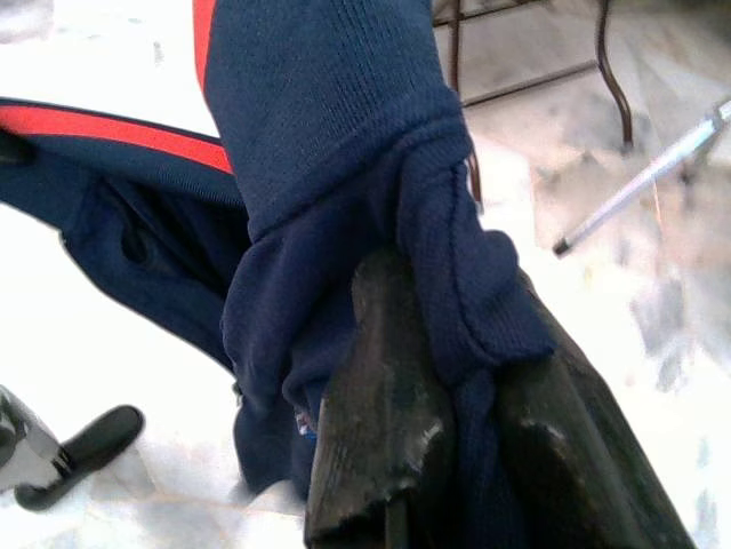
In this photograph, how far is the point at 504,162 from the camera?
3.338 feet

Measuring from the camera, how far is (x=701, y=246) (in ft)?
3.193

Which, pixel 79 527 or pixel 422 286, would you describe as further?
pixel 79 527

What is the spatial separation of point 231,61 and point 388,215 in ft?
0.178

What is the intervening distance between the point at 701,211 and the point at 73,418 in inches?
51.12

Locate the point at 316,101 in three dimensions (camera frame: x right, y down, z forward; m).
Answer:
(-0.009, -0.030, 0.083)

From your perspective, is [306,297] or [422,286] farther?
[306,297]

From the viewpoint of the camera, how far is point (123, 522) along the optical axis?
0.677m

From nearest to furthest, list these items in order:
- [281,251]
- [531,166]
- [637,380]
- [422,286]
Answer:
[422,286]
[281,251]
[637,380]
[531,166]

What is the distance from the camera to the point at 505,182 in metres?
0.995

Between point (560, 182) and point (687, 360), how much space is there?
431mm

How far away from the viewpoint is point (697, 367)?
86.0 cm

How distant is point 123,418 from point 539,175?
931 mm

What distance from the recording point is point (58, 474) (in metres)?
0.642

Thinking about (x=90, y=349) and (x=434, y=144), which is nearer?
(x=434, y=144)

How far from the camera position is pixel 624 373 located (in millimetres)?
843

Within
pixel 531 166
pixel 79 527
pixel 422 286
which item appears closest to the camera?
pixel 422 286

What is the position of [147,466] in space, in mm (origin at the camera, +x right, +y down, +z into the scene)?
(-346, 310, 714)

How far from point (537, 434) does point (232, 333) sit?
0.319ft

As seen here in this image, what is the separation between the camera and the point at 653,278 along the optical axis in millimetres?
930

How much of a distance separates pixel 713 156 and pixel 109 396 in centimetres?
138.0

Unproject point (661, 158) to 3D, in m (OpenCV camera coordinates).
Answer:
(0.513, -0.191, 0.800)

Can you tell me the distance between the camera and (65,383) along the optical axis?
0.754 metres
